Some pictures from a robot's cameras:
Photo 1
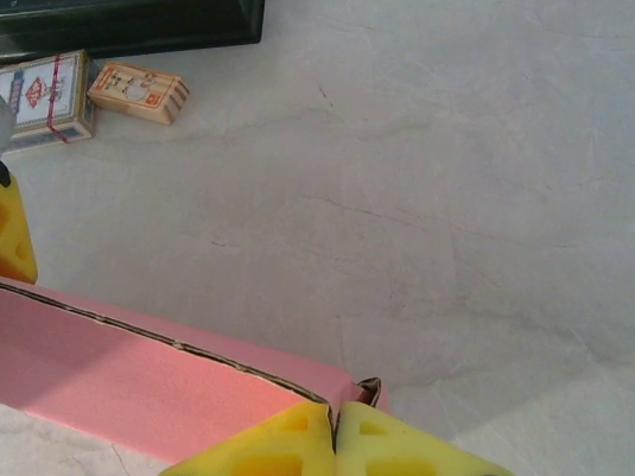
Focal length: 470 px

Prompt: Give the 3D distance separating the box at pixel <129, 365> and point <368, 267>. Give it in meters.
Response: 0.154m

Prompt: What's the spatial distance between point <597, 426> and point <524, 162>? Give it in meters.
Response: 0.137m

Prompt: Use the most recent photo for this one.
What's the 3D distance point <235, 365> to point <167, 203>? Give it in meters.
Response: 0.198m

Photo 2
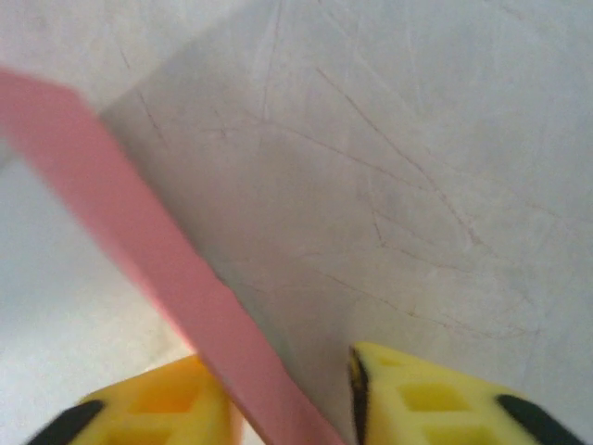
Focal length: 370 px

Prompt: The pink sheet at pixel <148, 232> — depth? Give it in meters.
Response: 0.078m

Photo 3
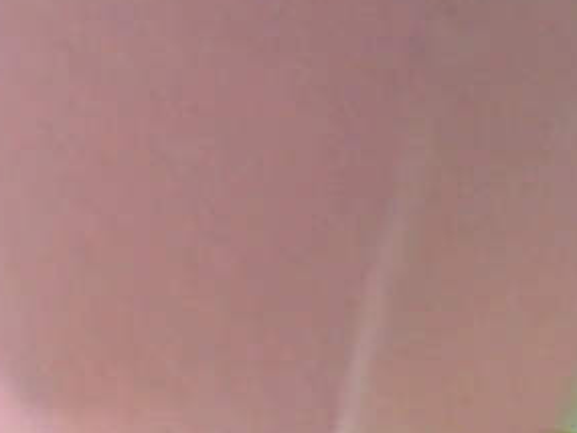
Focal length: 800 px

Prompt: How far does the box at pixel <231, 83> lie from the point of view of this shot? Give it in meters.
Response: 0.102m

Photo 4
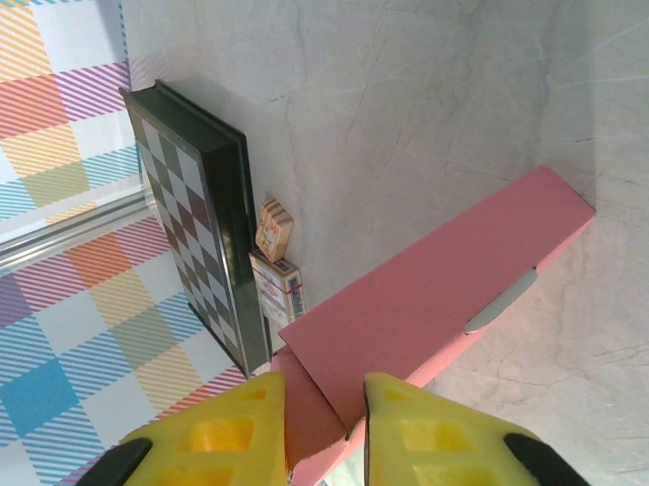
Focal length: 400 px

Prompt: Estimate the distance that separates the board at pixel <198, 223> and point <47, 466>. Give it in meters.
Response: 0.496m

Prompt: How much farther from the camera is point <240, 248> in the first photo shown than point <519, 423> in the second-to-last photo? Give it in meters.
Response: 0.158m

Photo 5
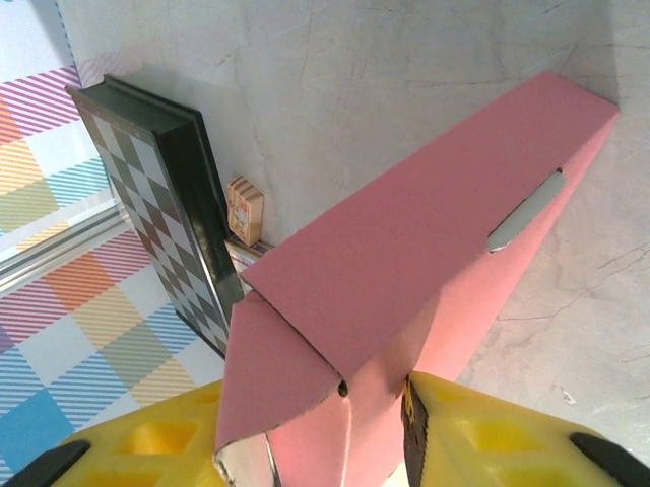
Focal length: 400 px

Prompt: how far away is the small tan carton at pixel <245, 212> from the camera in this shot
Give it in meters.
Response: 0.322m

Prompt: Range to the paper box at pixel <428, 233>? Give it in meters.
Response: 0.088m

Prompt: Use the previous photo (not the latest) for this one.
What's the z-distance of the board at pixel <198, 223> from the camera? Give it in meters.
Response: 0.412m

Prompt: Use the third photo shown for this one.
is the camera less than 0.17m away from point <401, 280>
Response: yep

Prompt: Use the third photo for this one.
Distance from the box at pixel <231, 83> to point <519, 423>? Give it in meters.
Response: 0.056m

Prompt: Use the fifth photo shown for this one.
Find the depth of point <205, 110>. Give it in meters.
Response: 0.308m

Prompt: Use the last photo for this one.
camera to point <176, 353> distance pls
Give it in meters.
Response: 0.706m

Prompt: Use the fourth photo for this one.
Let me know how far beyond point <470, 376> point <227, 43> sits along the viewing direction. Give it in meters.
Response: 0.047m

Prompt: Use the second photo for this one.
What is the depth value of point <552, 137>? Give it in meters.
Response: 0.080m

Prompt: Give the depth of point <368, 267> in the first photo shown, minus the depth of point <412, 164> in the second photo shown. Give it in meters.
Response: 0.162m

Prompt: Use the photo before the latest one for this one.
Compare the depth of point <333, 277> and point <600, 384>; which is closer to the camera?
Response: point <600, 384>

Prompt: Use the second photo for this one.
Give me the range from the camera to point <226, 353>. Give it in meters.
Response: 0.080m

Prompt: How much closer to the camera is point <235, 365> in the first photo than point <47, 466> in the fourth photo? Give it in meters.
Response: 0.495m

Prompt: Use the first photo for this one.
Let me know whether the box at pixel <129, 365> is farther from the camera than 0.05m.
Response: yep

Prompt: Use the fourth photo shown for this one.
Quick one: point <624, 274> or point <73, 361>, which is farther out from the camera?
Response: point <73, 361>

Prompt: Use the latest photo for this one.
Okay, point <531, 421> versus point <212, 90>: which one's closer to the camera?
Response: point <531, 421>

